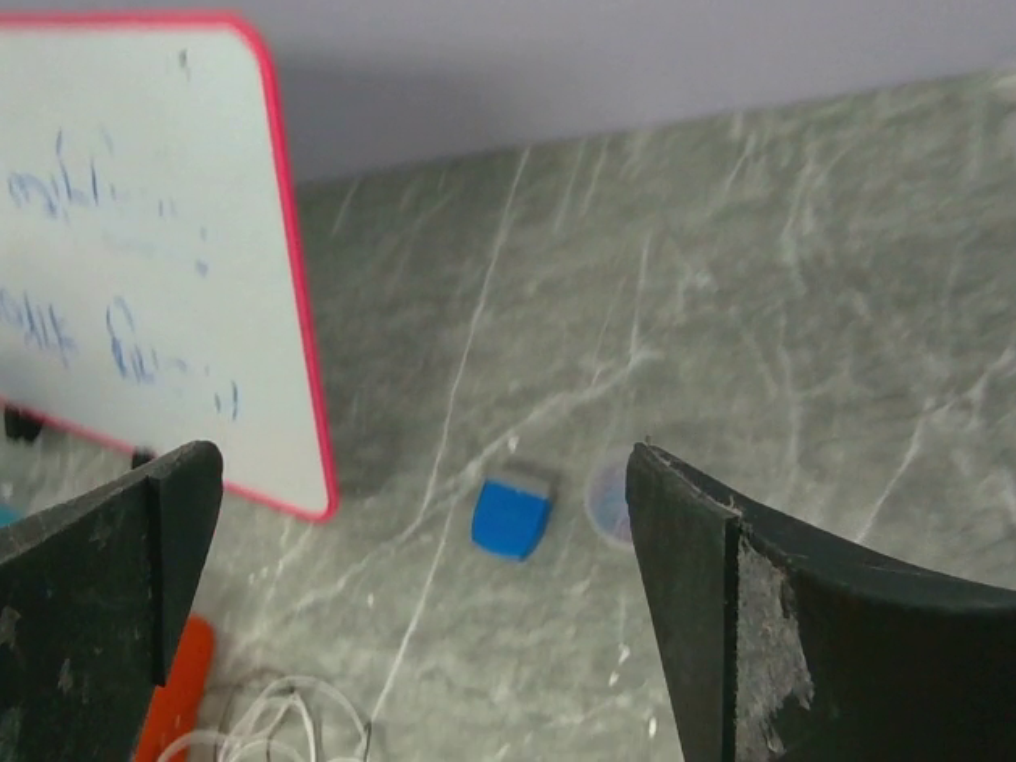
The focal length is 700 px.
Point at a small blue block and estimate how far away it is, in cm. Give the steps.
Location: (509, 510)
Endpoints: (475, 511), (543, 532)
Size in the image = sqrt((543 - 475)**2 + (532 - 511)**2) = 71 px
True size ~ 4.5 cm
Depth = focal length * true size / size in the image = 700 * 4.5 / 71 = 44.4 cm
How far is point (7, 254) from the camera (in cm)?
48.7
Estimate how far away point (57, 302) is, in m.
0.483
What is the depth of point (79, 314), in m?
0.477
